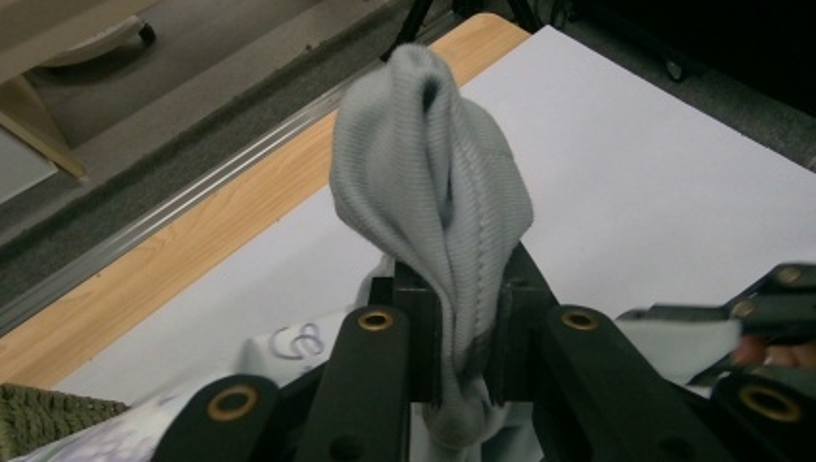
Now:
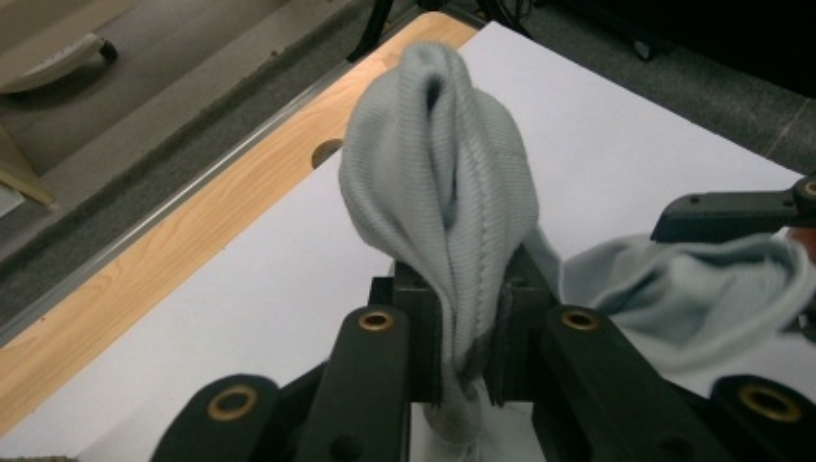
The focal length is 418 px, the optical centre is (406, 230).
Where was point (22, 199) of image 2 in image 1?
[55, 169]
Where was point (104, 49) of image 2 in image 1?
[144, 31]
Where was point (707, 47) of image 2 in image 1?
[740, 72]
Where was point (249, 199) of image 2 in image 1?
[302, 177]
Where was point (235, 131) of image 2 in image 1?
[265, 120]
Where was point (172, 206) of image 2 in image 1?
[198, 188]
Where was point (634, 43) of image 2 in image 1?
[666, 63]
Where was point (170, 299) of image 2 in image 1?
[225, 265]
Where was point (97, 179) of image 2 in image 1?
[127, 156]
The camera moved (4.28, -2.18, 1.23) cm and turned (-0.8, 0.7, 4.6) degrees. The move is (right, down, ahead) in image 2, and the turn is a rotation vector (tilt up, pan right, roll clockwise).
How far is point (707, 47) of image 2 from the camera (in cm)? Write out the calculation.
In image 1: (740, 72)
Lens distortion: small
Without the rotation = (740, 72) rotated by (0.8, -0.7, -4.6) degrees = (720, 41)
Shift in x = 720 - 707 = 13 px
Pixels from centre = 720 - 406 = 314 px
Depth = (focal length × move right - pixels from centre × move ahead) / shift = (418 × 4.28 - 314 × 1.23) / 13 = (1789.04 - 386.22) / 13 = 1402.82 / 13 = 107.9 cm
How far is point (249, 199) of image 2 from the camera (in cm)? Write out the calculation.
In image 1: (302, 177)
Lens distortion: small
Without the rotation = (302, 177) rotated by (0.8, -0.7, -4.6) degrees = (292, 180)
Shift in x = 292 - 249 = 43 px
Pixels from centre = 292 - 406 = -114 px
Depth = (focal length × move right - pixels from centre × move ahead) / shift = (418 × 4.28 - (-114) × 1.23) / 43 = (1789.04 - (-140.22)) / 43 = 1929.26 / 43 = 44.9 cm
